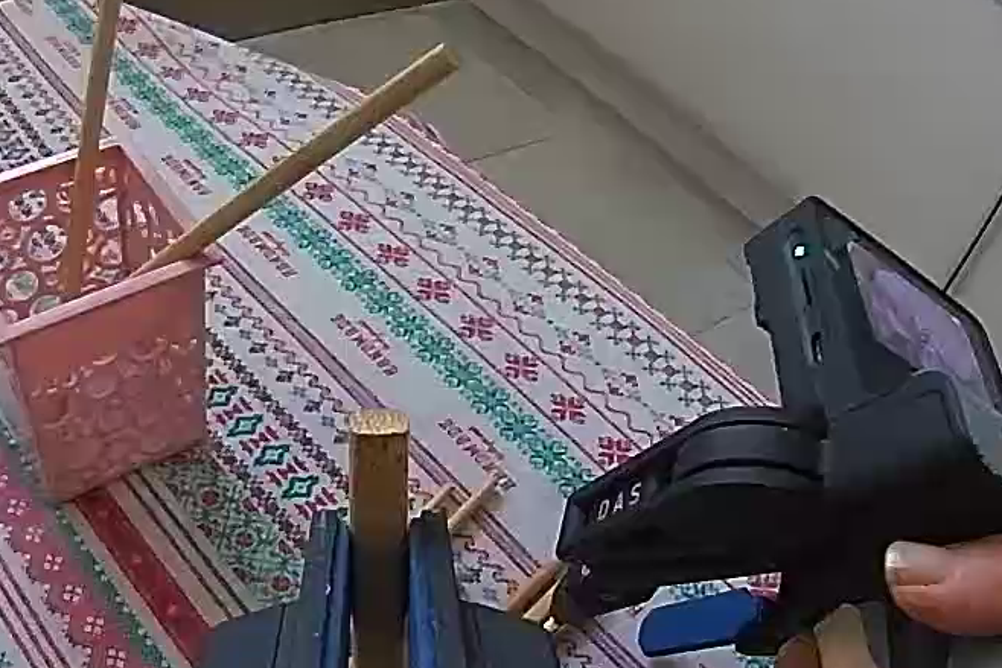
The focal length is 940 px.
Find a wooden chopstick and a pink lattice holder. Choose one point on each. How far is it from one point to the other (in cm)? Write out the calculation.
Wooden chopstick: pixel (431, 63), depth ≈ 23.0 cm
Pink lattice holder: pixel (101, 372), depth ≈ 29.7 cm
Difference across the image ≈ 13.3 cm
Depth difference = 29.7 - 23.0 = 6.7 cm
Distance = √(difference across the image² + depth difference²) = √(13.3² + 6.7²) = 14.9 cm
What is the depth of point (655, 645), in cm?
31.3
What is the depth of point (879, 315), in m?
0.214
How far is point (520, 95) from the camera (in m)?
1.075
